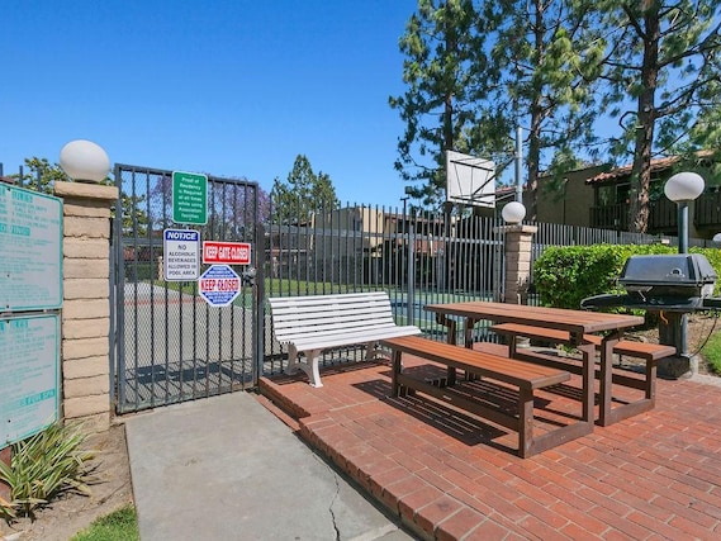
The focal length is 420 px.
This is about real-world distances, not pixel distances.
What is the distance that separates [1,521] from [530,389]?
134 inches

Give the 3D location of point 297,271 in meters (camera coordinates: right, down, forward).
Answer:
(-0.80, 0.02, 5.20)

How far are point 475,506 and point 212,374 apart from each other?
390 centimetres

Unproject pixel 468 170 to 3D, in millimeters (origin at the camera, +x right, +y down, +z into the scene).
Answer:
(2908, -2717, 11462)

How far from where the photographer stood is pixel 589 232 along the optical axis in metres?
10.1

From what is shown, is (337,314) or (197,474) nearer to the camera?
(197,474)

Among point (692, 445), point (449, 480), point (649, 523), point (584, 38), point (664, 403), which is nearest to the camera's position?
point (649, 523)

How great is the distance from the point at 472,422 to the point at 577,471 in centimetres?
94

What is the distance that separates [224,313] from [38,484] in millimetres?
10919

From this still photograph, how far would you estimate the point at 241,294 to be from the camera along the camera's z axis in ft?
15.6

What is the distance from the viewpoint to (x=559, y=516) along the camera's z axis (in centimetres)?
233

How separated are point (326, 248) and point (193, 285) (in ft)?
5.75

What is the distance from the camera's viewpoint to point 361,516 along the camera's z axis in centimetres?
252

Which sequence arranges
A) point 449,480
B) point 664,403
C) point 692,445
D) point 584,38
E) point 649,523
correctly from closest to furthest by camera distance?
1. point 649,523
2. point 449,480
3. point 692,445
4. point 664,403
5. point 584,38

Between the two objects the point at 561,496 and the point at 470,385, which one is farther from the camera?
the point at 470,385

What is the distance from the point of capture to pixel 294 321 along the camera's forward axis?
4777 millimetres

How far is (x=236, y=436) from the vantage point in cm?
357

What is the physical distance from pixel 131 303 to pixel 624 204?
19.3 metres

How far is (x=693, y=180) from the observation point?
16.8 ft

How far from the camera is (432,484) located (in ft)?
8.64

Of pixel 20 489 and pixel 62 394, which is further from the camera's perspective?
pixel 62 394

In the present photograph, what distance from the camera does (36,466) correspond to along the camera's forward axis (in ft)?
8.52

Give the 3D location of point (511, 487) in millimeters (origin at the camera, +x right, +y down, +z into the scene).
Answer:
(928, 1341, 2621)
